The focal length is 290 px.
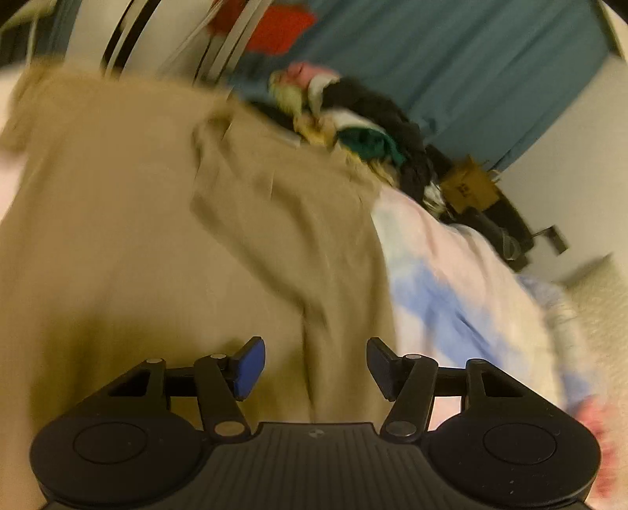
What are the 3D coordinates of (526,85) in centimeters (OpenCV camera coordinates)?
(106.3, -94.4, 95.4)

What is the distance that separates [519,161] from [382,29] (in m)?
1.218

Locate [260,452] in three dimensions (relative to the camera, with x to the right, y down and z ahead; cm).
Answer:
(-1.2, 3.7, 5.1)

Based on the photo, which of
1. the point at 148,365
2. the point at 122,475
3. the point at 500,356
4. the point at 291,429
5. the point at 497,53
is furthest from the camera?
the point at 497,53

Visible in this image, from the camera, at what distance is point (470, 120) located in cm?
120.3

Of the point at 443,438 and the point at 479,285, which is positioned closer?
the point at 443,438

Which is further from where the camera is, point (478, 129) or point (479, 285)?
point (478, 129)

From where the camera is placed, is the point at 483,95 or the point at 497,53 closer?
the point at 497,53

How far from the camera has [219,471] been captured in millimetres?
44

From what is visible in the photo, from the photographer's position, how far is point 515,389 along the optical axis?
0.067 metres

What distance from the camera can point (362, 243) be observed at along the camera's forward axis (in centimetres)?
28.1

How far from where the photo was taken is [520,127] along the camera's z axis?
45.88 inches

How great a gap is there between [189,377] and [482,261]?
1.923 ft

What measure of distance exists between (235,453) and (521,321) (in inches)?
27.49

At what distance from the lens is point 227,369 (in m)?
0.097

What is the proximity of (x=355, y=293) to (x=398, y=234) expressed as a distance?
158mm

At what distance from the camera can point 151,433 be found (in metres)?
0.051

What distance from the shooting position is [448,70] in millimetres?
1015

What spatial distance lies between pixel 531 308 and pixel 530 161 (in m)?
1.348

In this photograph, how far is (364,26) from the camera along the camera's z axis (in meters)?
0.896

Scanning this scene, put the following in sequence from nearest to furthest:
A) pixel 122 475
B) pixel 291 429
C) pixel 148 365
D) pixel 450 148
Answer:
pixel 122 475, pixel 291 429, pixel 148 365, pixel 450 148

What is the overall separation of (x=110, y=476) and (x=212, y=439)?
2.6 cm

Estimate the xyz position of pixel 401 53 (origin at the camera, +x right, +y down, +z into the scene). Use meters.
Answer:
(0.376, -0.969, 0.987)
